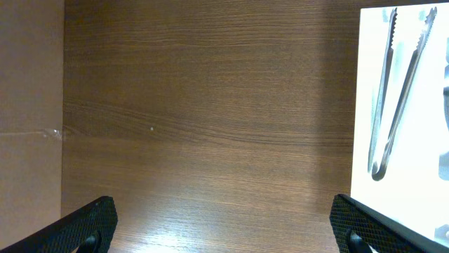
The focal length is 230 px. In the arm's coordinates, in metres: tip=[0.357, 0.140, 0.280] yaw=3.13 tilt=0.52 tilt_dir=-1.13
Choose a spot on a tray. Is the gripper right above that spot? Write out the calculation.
Tray: at (384, 198)
Where the gripper would land: (267, 148)
Offset right in the image ≈ 0.174 m
Offset up in the image ≈ -0.070 m
Image right, in the arm's axes = (cos(yaw), sin(yaw)) = (cos(3.13), sin(3.13)) = (-1.000, 0.012)
Image up, in the arm's axes = (-sin(yaw), cos(yaw)) = (-0.012, -1.000)
Move = offset right × image right + offset up × image up = 0.174 × (-1.000, 0.012) + (-0.070) × (-0.012, -1.000) = (-0.173, 0.072) m
Goal = tip + move = (0.357, 0.140) + (-0.173, 0.072) = (0.184, 0.212) m
Distance to move = √((-0.173)² + 0.072²) = 0.187 m
Lined up (within 0.02 m)? 0.187 ≥ 0.02, so no
